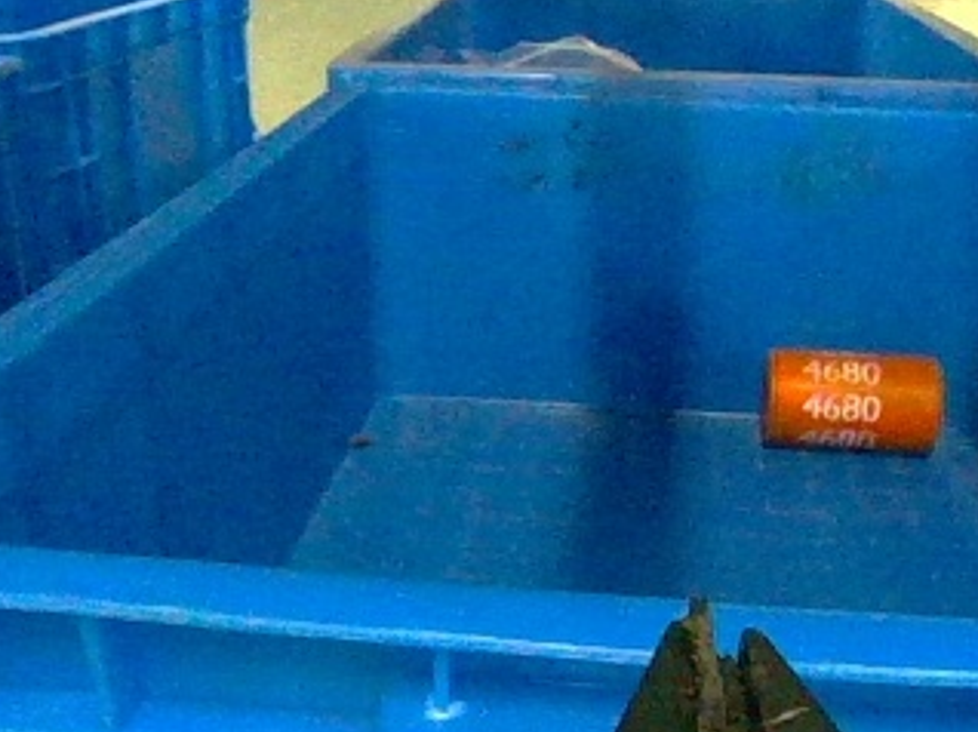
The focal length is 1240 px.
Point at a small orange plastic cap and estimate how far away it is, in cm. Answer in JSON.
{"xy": [831, 401], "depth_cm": 55.4}
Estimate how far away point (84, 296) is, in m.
0.30
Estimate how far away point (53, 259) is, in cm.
67.2
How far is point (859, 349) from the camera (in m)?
0.59
